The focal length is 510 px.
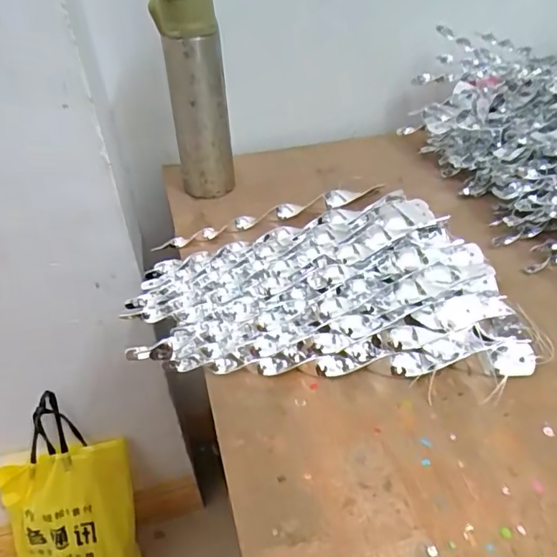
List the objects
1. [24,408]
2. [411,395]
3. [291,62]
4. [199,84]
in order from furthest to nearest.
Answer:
[291,62], [24,408], [199,84], [411,395]

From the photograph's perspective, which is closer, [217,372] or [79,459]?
[217,372]

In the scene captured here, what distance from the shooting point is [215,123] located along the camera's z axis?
0.590 m

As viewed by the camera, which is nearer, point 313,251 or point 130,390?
point 313,251

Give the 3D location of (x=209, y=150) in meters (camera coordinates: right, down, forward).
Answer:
(-0.083, -0.154, 0.612)

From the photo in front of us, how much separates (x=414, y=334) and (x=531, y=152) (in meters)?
0.307

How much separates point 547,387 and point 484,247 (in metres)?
0.196

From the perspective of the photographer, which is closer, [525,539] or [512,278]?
[525,539]

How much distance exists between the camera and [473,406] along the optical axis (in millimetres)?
381

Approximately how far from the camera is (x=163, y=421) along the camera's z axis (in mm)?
900

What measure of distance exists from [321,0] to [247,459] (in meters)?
0.715

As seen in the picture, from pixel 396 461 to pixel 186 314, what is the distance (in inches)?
8.11

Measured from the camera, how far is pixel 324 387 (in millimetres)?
400

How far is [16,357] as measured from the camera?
28.67 inches

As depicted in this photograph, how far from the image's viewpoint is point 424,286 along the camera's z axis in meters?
0.419

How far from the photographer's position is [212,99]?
22.16 inches

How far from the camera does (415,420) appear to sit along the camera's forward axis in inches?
14.64

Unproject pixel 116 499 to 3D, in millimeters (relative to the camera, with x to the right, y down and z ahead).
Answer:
(-282, 386, 884)

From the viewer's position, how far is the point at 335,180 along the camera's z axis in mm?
704

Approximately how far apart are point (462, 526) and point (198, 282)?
0.932 ft

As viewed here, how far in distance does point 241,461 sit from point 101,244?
0.409 meters

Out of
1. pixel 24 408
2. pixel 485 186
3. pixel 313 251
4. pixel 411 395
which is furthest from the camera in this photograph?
pixel 24 408

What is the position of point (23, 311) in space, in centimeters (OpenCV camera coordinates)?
(-34.5, 4.5, 68.6)
